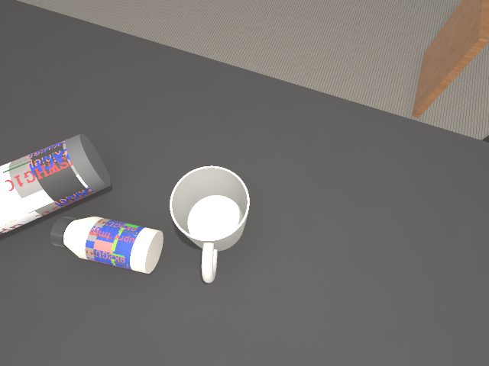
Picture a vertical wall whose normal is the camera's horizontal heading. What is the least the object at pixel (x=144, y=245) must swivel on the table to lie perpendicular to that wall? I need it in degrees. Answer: 79 deg
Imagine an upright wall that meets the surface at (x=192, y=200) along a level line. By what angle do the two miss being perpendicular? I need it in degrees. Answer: 86 deg
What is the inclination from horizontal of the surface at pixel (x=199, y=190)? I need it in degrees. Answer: 86 deg
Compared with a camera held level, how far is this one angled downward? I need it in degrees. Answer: 67 deg
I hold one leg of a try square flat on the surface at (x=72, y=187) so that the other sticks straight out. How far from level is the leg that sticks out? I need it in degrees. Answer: 25 deg
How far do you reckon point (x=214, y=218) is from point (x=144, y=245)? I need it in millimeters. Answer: 80 millimeters
